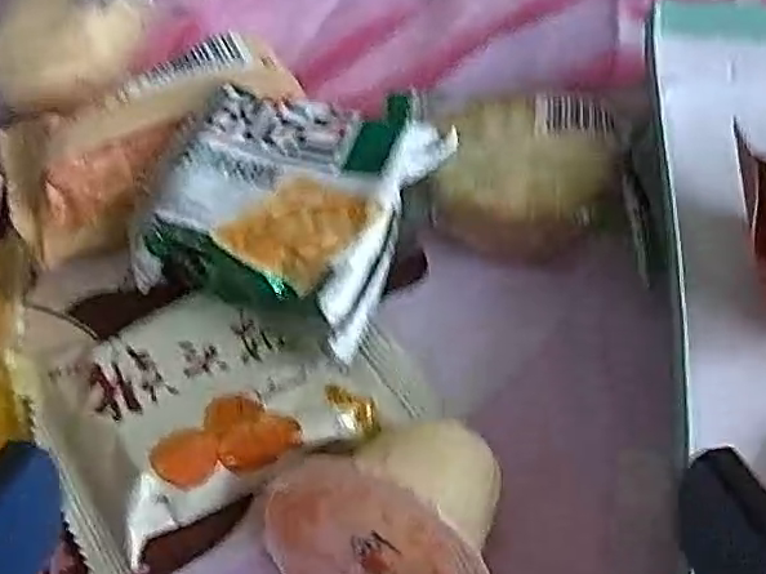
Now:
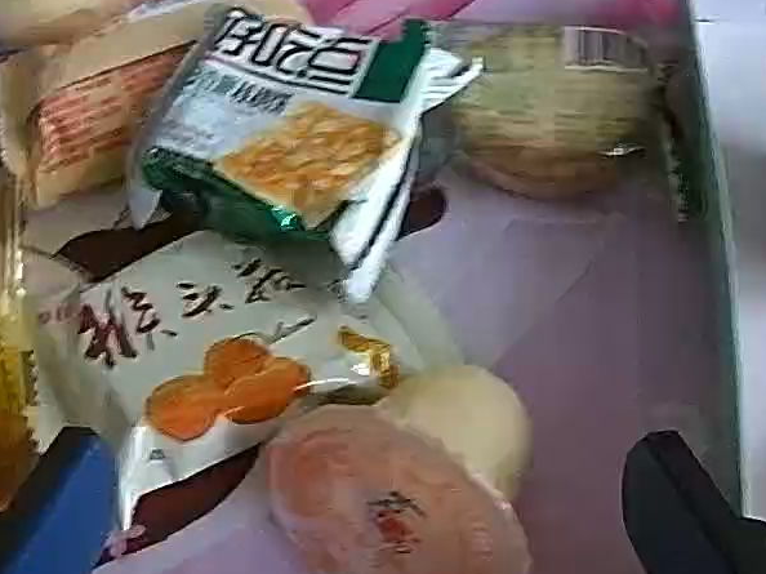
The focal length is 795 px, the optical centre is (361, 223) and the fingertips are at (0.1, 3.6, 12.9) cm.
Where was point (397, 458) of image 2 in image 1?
[376, 503]
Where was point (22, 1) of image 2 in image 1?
[29, 73]
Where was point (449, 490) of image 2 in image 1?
[422, 532]
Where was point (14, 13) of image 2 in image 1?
[22, 84]
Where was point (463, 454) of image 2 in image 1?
[434, 500]
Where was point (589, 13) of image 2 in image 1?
[564, 76]
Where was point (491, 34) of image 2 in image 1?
[469, 104]
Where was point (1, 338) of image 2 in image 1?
[7, 389]
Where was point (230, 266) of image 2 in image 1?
[226, 327]
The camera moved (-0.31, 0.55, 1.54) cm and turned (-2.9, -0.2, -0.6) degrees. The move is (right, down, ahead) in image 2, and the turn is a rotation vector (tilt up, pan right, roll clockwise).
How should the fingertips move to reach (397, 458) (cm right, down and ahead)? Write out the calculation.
Match in image 1: (376, 503)
Lens distortion: too large to triangulate
Estimated depth ≈ 11.6 cm
Right of the camera = (x − centre x) × depth / focal length = (397 − 361) × 11.6 / 795 = 0.5 cm
Down from the camera = (y − centre y) × depth / focal length = (458 − 223) × 11.6 / 795 = 3.4 cm
From the fingertips = (right, down, depth) − fingertips = (0.5, 3.4, 11.6) − (0.1, 3.6, 12.9) = (0.4, -0.2, -1.3) cm
If I closed now, would that point be between the fingertips? yes
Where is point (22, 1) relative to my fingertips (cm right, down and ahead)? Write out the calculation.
Match in image 1: (29, 73)
Lens distortion: too large to triangulate
Estimated depth ≈ 22.5 cm
Right of the camera ≈ -10.6 cm
Down from the camera ≈ -6.9 cm
From the fingertips = (right, down, depth) − fingertips = (-10.6, -6.9, 22.5) − (0.1, 3.6, 12.9) = (-10.7, -10.5, 9.6) cm
If I closed now, would that point be between the fingertips? no
